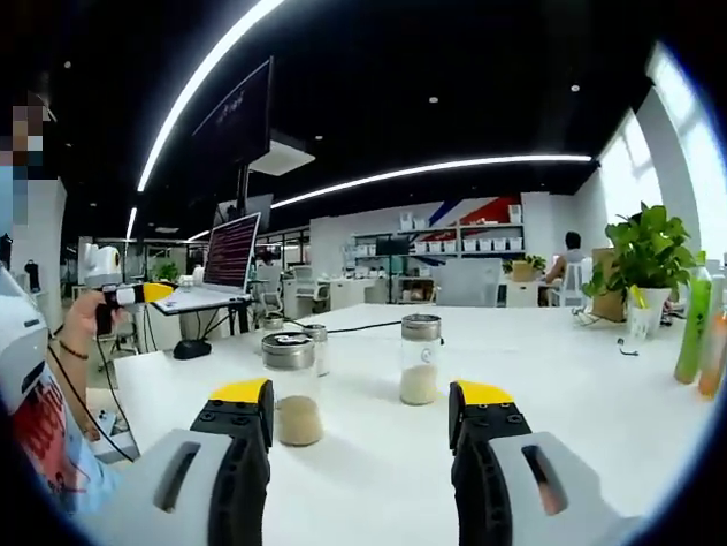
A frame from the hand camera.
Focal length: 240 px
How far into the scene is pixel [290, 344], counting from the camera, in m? Approximately 0.213 meters.
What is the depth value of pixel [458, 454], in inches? That's 2.5 inches.
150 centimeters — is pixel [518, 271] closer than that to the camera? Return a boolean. False
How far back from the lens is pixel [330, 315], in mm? Maybe 1025 millimeters.
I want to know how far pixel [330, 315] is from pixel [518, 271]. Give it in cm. The distance is about 256.6 centimeters.
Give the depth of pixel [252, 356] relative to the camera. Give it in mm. It's roughly 488 millimeters from the lens.
